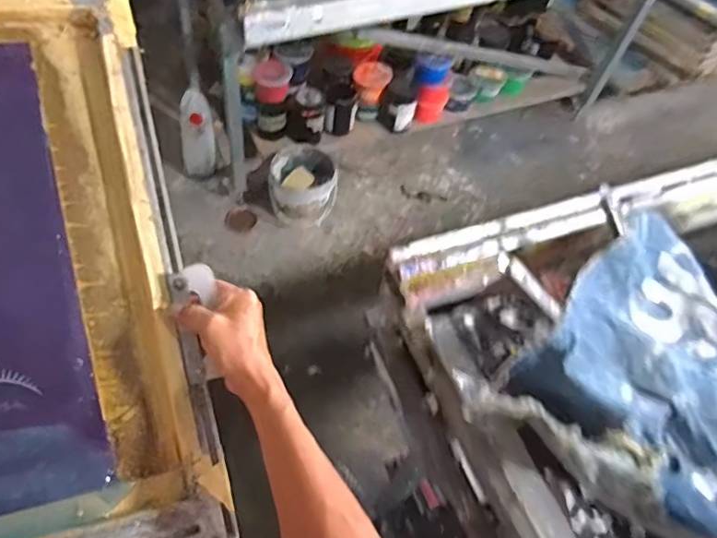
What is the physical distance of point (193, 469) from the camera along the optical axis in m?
0.531

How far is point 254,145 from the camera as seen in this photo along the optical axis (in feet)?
5.984

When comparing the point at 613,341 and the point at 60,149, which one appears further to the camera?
the point at 613,341

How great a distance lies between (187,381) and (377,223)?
142.7 cm

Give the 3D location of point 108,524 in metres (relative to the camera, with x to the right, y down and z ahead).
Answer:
(-0.234, 0.238, 0.488)

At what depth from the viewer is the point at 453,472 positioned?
845 millimetres

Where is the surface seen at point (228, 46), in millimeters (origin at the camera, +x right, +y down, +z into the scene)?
(-336, -554, 1414)

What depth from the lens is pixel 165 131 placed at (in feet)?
6.158

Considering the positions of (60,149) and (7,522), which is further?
(60,149)

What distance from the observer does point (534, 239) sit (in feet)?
3.063

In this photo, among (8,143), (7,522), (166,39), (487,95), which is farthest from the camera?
(166,39)

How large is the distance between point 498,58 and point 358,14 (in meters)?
0.984

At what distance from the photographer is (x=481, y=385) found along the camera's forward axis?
0.797m

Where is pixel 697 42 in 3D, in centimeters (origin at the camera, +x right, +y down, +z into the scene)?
(110.1, -74.5, 211.0)

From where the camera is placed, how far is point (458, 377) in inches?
31.67

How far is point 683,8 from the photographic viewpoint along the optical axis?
6.711 feet

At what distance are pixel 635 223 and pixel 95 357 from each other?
0.777 metres

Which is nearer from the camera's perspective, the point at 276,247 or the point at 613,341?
the point at 613,341

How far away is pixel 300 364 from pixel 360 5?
2.997 ft

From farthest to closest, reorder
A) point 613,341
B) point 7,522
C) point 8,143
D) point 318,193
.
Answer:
point 318,193 > point 613,341 > point 8,143 > point 7,522

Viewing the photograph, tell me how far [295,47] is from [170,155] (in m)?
0.547

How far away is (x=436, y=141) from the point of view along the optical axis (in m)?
2.134

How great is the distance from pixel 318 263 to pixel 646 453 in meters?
1.236
